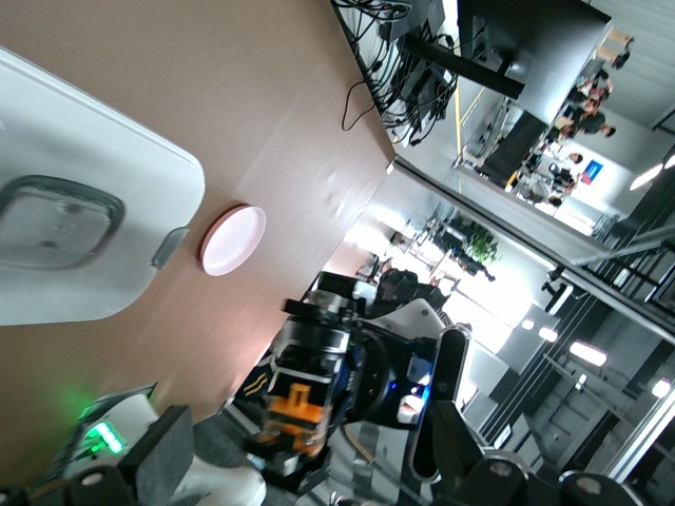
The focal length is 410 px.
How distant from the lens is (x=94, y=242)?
43.7 cm

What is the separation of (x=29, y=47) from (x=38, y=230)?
200 millimetres

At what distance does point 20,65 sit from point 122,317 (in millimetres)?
597

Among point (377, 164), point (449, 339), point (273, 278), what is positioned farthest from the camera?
point (377, 164)

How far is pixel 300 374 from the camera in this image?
0.202 m

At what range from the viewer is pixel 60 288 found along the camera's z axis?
0.435m

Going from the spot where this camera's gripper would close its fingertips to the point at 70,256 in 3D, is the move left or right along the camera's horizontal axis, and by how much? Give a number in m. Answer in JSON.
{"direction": "left", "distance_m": 0.272}

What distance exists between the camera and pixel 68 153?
1.167ft

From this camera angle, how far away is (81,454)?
0.888m

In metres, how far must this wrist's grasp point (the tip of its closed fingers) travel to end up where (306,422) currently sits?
0.038

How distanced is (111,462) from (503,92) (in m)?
1.252

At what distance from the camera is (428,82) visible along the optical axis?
48.58 inches

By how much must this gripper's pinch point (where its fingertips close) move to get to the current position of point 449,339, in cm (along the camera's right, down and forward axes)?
(9.2, 0.0, 14.2)

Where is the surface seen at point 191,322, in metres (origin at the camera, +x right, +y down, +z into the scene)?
(-0.378, 0.163, 1.030)

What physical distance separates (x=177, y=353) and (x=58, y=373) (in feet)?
1.135

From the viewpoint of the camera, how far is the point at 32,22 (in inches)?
16.11

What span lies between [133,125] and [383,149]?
1117 mm

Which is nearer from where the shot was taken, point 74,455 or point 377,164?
point 74,455

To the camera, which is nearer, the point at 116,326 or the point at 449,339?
the point at 449,339

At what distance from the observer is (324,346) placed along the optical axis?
20.6 cm

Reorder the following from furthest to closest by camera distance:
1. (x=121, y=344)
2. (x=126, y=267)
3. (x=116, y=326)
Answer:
1. (x=121, y=344)
2. (x=116, y=326)
3. (x=126, y=267)

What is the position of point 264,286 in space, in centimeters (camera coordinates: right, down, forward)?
(-24.0, 8.9, 128.1)

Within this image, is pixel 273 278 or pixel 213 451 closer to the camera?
pixel 273 278

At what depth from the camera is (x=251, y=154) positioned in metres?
0.829

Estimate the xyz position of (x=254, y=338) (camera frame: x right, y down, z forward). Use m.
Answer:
(-0.314, 0.296, 1.489)

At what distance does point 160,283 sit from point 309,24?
1.895 ft

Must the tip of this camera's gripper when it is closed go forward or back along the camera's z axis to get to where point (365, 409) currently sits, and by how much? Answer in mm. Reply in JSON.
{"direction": "forward", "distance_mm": 118}
